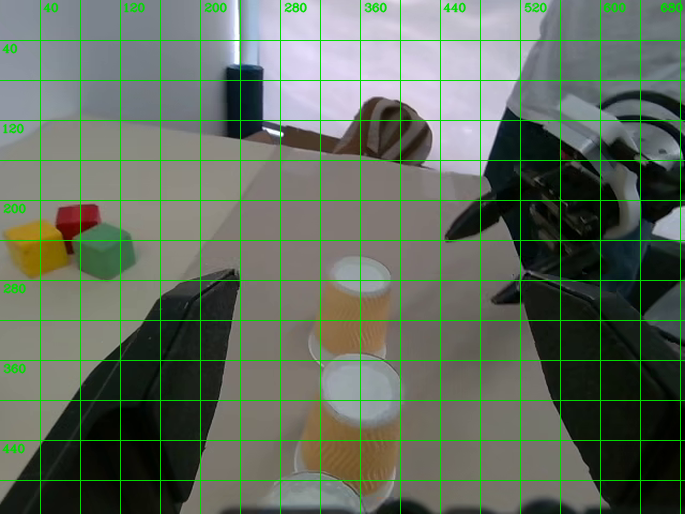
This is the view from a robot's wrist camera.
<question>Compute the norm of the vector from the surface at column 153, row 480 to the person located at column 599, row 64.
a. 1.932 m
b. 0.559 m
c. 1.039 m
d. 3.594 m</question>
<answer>c.</answer>
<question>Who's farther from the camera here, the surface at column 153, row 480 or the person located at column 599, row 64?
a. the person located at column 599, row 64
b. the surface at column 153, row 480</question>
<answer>a.</answer>
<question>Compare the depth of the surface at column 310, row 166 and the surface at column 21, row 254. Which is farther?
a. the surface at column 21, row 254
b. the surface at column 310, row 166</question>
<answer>b.</answer>
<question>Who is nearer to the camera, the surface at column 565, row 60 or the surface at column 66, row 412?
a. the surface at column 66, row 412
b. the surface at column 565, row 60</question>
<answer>a.</answer>
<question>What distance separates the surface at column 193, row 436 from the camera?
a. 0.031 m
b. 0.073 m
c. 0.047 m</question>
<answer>b.</answer>
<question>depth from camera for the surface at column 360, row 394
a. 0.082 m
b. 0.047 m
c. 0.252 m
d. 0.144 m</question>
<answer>c.</answer>
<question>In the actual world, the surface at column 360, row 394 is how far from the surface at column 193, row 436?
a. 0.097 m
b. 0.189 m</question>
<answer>b.</answer>
